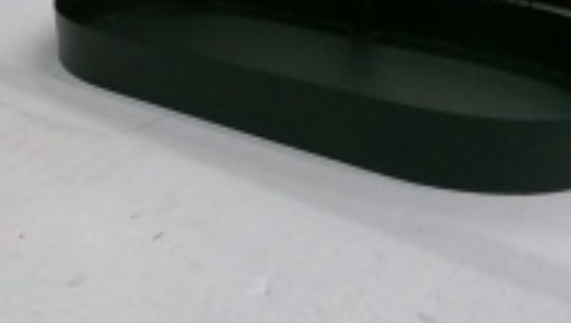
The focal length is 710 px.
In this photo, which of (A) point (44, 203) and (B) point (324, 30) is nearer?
(A) point (44, 203)

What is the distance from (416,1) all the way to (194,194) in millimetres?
203

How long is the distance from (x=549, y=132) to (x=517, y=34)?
140 mm

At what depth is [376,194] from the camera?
0.263 meters

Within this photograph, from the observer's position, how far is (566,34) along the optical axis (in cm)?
36.3

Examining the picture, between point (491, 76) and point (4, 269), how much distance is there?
253 millimetres

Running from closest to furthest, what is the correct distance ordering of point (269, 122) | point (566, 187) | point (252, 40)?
1. point (566, 187)
2. point (269, 122)
3. point (252, 40)

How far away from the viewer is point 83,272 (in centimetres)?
21.4

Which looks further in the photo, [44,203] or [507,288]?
[44,203]

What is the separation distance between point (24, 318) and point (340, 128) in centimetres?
13.4

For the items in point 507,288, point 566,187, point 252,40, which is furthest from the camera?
point 252,40

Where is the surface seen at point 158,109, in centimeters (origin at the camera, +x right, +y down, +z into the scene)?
(-5.8, -2.4, 31.8)

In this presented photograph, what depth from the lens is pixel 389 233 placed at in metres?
0.242

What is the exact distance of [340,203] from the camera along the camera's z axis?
256mm

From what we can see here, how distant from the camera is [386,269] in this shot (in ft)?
0.736

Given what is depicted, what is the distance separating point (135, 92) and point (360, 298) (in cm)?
16.1

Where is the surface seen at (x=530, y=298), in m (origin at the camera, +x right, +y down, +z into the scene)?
(0.068, 0.038, 0.217)

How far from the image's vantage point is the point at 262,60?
1.239 feet

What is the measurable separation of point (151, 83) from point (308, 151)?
0.266 feet

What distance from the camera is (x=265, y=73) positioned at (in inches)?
11.07

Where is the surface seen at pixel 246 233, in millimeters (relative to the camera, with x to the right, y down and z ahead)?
(-14, 23, 237)

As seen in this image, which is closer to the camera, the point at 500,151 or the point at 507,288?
the point at 507,288

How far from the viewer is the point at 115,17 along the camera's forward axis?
1.409ft
